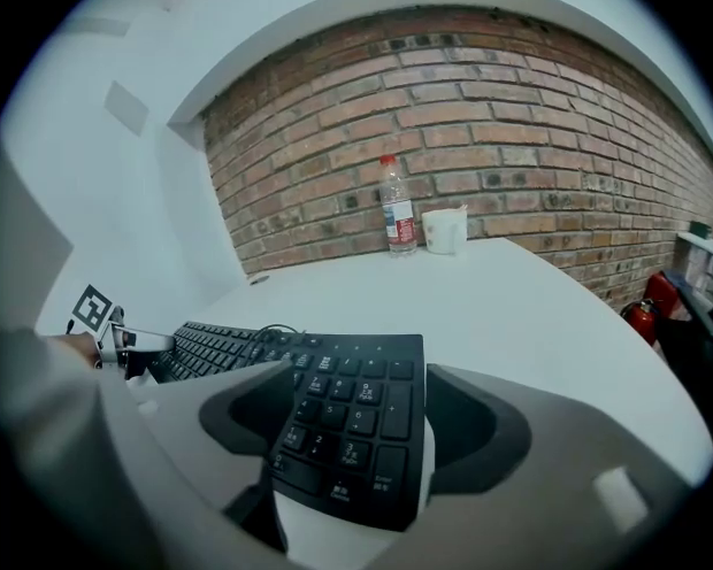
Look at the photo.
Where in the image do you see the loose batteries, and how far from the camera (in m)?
I can't tell, because I don't see any loose batteries.
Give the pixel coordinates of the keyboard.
<347, 418>
